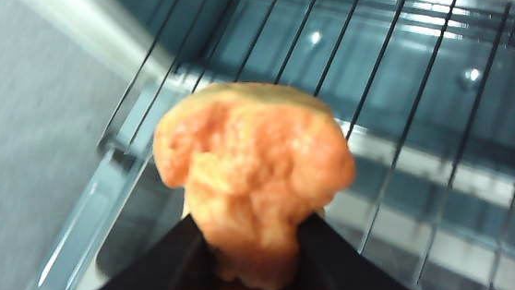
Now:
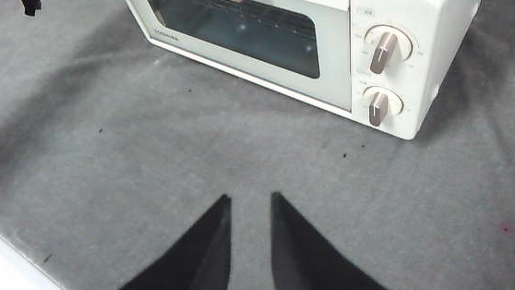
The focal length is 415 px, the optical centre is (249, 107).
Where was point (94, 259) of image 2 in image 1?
out of view
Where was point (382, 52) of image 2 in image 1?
out of view
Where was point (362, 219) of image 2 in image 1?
out of view
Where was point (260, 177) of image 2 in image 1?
out of view
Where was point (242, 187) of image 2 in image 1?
out of view
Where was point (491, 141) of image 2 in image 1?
out of view
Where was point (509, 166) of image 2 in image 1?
out of view
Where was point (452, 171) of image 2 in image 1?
out of view
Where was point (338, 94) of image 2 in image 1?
out of view
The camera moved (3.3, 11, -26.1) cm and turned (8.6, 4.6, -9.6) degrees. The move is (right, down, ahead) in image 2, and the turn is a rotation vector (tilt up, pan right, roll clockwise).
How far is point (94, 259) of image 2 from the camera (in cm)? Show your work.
Match in image 1: out of view, so can't triangulate
Depth ≈ 43.2 cm
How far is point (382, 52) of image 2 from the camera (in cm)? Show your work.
Match in image 1: out of view, so can't triangulate
Depth ≈ 31.0 cm
